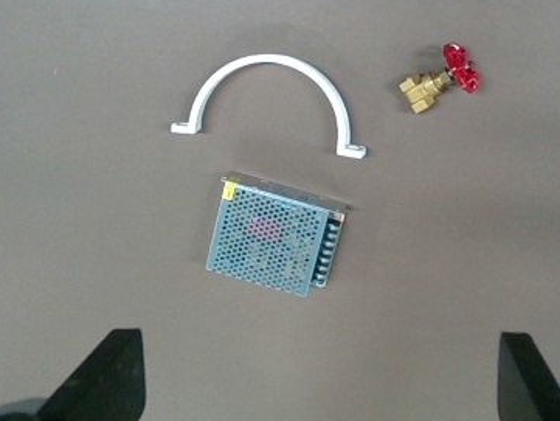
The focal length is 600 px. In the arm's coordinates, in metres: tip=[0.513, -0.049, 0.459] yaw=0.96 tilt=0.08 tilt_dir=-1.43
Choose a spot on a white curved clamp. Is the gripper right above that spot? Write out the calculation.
White curved clamp: pixel (348, 149)
Where the gripper would land: (374, 133)
Error right in the picture ≈ -0.026 m
Error up in the picture ≈ -0.012 m
Picture right, in the arm's axes = (cos(yaw), sin(yaw)) = (cos(0.96), sin(0.96)) = (0.574, 0.819)
Picture up, in the arm's axes = (-sin(yaw), cos(yaw)) = (-0.819, 0.574)
Move = error right * picture right + error up * picture up = -0.026 * (0.574, 0.819) + (-0.012) * (-0.819, 0.574) = (-0.005, -0.028) m
Goal = tip + move = (0.513, -0.049) + (-0.005, -0.028) = (0.508, -0.077) m
Distance to move = sqrt((-0.005)^2 + (-0.028)^2) = 0.028 m
Lined up (within 0.02 m)? 0.028 >= 0.02, so no
